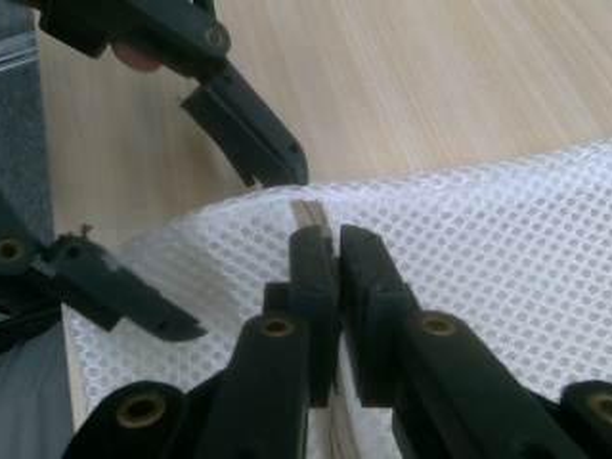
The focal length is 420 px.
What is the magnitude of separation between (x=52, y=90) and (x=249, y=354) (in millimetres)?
172

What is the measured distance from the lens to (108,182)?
0.16 metres

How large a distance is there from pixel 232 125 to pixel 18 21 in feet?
3.95

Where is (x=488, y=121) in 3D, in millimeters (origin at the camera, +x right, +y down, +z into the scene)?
(66, -39, 152)

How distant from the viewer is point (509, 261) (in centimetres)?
13.6

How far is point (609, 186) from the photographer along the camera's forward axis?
13.9cm

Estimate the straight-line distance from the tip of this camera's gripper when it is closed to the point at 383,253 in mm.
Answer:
28

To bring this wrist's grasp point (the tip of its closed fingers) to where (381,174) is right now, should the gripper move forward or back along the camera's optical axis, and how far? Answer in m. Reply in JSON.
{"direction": "forward", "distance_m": 0.038}

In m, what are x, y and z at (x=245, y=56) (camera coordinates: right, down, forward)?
(-0.025, -0.072, 0.171)

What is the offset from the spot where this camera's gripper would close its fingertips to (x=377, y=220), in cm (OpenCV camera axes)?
(1.7, -0.9, 1.7)

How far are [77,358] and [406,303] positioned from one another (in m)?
0.11

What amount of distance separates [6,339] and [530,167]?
1.133 feet

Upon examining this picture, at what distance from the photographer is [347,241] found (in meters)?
0.09

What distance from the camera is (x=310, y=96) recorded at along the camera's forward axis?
0.533 feet

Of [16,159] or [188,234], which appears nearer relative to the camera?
[188,234]

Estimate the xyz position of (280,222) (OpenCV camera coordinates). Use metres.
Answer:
(-0.007, -0.002, 0.116)

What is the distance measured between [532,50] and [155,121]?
0.15 m

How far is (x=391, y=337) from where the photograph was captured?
0.07 metres

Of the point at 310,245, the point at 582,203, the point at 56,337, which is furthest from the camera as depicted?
the point at 56,337

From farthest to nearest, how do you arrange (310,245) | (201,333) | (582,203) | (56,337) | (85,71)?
(56,337)
(85,71)
(582,203)
(201,333)
(310,245)

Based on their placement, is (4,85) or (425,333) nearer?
(425,333)

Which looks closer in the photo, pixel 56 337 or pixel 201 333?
pixel 201 333

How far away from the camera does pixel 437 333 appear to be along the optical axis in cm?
6.6

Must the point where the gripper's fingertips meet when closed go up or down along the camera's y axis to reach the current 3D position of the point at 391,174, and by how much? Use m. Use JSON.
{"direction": "up", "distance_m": 0.026}

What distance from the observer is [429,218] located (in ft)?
0.43

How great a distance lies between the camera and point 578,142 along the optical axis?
14.6 cm
